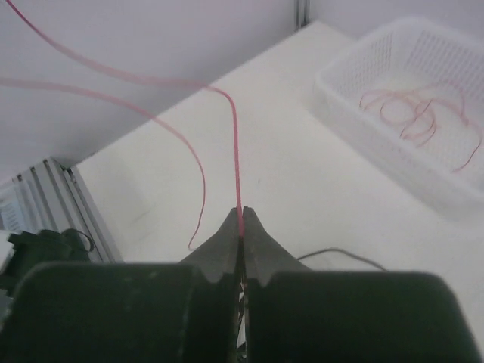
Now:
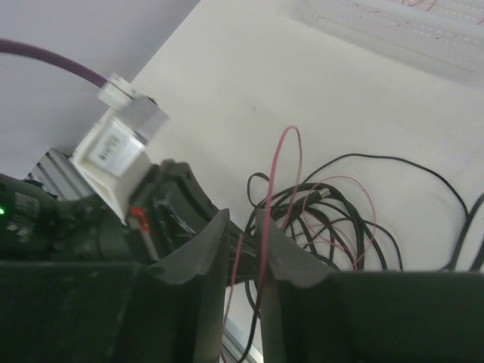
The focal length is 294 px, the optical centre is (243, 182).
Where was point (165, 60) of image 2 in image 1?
[187, 110]
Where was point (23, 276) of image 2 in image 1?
on the gripper
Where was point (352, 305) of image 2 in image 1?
on the gripper
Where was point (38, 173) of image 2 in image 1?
[29, 177]
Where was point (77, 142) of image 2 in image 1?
[78, 159]
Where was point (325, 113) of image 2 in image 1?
[320, 204]
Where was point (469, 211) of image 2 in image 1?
hidden
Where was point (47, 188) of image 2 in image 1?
[33, 195]
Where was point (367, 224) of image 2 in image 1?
hidden
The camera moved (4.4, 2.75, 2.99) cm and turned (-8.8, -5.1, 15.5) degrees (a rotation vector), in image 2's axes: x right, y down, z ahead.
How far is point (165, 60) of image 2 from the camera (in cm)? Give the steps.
Match in image 1: (187, 110)
Lens distortion: small
Corrected for the turn = (187, 110) rotated by (8.8, 5.1, -15.5) degrees = (188, 77)
Shift in x = 188 − 165 = 23 px
Pixels from centre = 188 − 243 = -55 px
Depth = (focal length × move right − pixels from centre × move ahead) ÷ shift = (294 × 4.4 − (-55) × 2.99) ÷ 23 = (1293.6 − (-164.45)) ÷ 23 = 1458.05 ÷ 23 = 63.4 cm
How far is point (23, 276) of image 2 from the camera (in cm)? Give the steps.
Match in image 1: it moves with the camera, so can't triangulate
Depth by eye ≈ 3.2 cm
